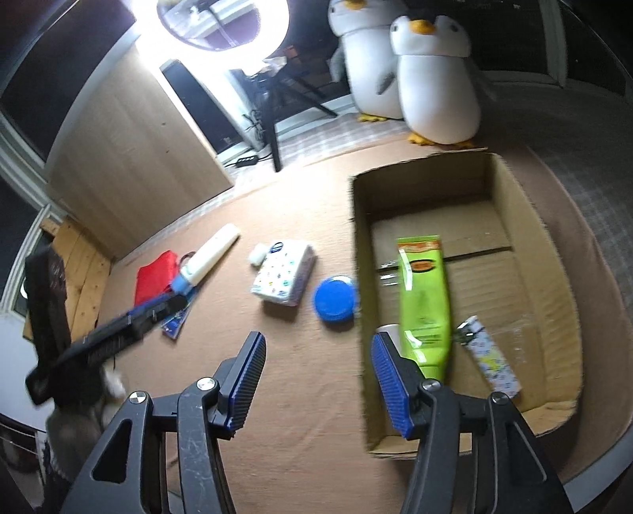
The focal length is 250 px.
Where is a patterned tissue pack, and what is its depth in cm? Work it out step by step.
Pixel: (283, 272)
Endpoints: (272, 302), (298, 240)
Span in pixels = √((298 - 272)² + (302 - 240)²) = 67 px
Physical span ≈ 7.7 cm
Depth = focal length × physical span / span in pixels = 250 × 7.7 / 67 = 28.7 cm
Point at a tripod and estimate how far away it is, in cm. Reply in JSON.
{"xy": [269, 113], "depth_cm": 36.7}
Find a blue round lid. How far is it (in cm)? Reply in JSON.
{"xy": [335, 298], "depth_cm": 24.9}
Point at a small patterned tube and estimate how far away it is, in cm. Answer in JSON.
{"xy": [493, 362], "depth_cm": 15.3}
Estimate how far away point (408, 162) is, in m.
0.223
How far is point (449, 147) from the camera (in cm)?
29.2
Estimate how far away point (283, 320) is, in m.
0.278
